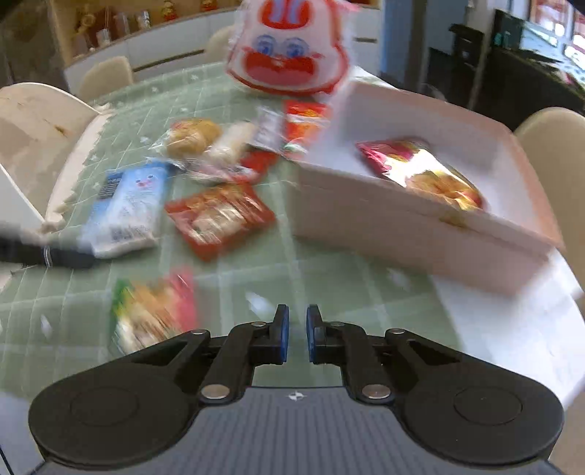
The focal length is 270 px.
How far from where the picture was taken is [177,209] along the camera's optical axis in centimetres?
21.4

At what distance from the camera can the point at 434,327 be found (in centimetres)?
16.1

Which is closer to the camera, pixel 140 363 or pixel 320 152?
pixel 140 363

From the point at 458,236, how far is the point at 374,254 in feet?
0.21

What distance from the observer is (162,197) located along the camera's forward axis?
9.96 inches

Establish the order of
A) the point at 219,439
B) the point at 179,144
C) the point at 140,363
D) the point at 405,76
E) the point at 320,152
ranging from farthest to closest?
the point at 405,76 > the point at 179,144 > the point at 320,152 > the point at 140,363 > the point at 219,439

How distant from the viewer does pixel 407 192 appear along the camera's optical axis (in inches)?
5.81

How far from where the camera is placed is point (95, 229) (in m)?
0.20

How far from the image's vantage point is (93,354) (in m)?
0.15

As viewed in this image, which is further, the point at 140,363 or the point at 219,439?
the point at 140,363

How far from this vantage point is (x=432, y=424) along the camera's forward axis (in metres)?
0.04

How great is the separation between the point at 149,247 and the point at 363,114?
27.4 centimetres

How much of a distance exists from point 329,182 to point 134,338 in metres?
0.15

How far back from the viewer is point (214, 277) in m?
0.19

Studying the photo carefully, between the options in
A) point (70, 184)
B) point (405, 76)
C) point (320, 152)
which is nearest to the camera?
point (320, 152)

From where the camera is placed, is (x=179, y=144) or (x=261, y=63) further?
(x=261, y=63)

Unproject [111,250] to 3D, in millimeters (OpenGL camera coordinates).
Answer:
(-159, -3, -197)

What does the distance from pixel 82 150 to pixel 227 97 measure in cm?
28.2

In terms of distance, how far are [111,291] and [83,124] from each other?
496mm

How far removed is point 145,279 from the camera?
190 millimetres

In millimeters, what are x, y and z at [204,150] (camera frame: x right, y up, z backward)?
(-96, 102, -265)

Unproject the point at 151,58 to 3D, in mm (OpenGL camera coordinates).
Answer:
(-709, 927, -962)

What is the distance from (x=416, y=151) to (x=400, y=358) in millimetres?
257
